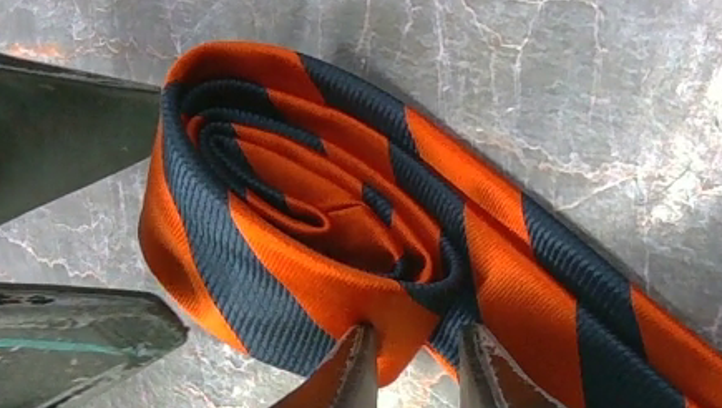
> Estimate how far from the lens pixel [638, 125] is.
A) 13.3 inches
B) 2.8 inches
C) 7.9 inches
D) 4.7 inches
D
> which one closer to camera, pixel [684, 158] or pixel [263, 181]?
A) pixel [684, 158]
B) pixel [263, 181]
A
> If I'm looking through this camera, how far away is pixel [304, 110]?
A) 3.5 inches
B) 6.1 inches
C) 18.6 inches
D) 10.6 inches
B
> Depth to pixel [341, 70], please.
A) 0.9 inches
B) 1.7 inches
C) 6.2 inches
D) 3.2 inches
C
